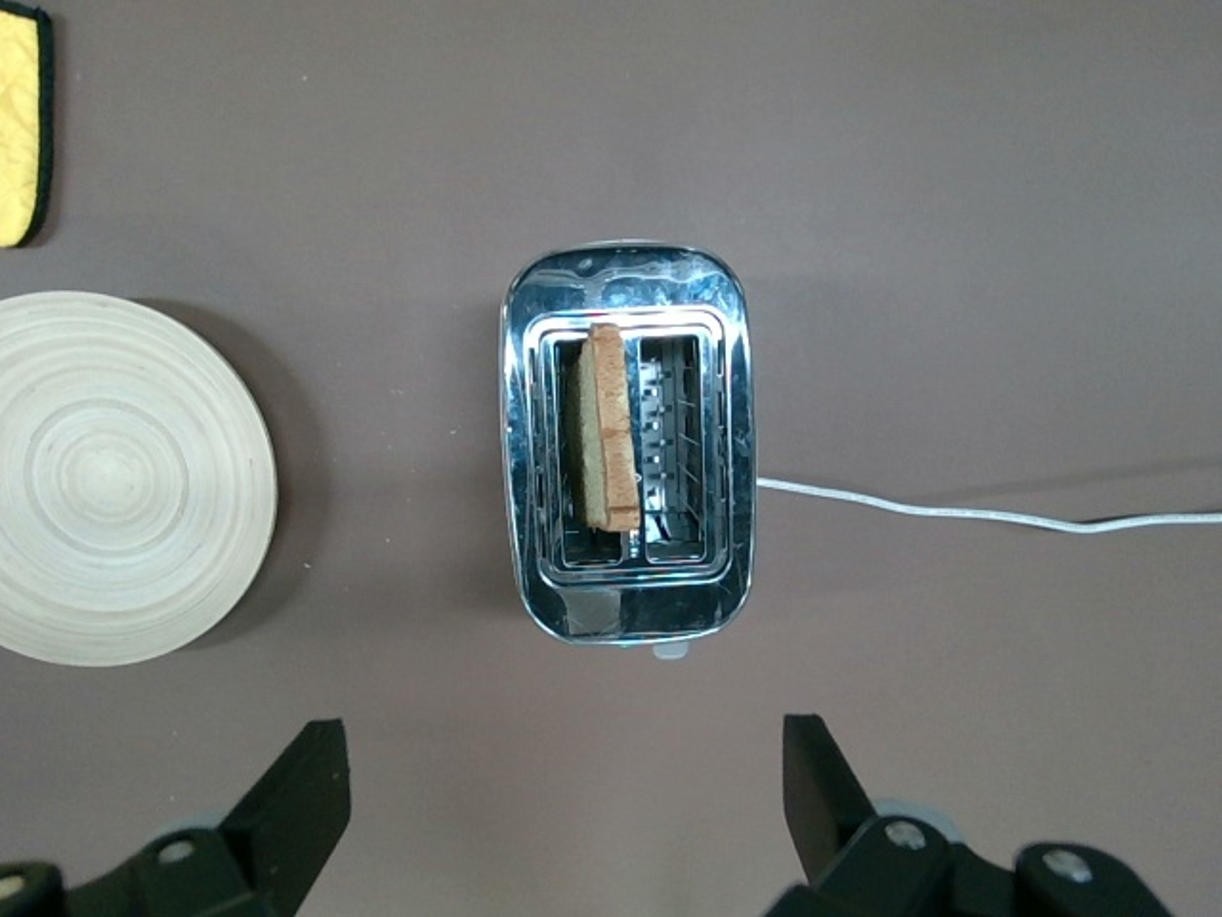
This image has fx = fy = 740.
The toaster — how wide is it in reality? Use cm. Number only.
15.5
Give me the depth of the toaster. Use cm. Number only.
46.2
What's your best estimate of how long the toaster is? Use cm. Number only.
24.7
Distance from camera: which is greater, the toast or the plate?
plate
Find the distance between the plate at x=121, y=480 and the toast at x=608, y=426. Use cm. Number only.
46.2
